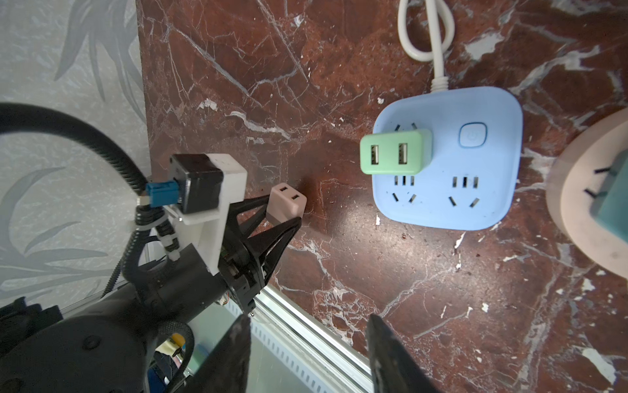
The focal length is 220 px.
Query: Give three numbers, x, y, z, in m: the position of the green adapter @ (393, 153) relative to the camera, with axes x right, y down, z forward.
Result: [0.057, -0.027, 0.143]
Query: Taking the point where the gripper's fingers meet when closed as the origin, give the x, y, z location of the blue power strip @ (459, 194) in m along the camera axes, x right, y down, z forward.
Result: [0.118, -0.053, 0.074]
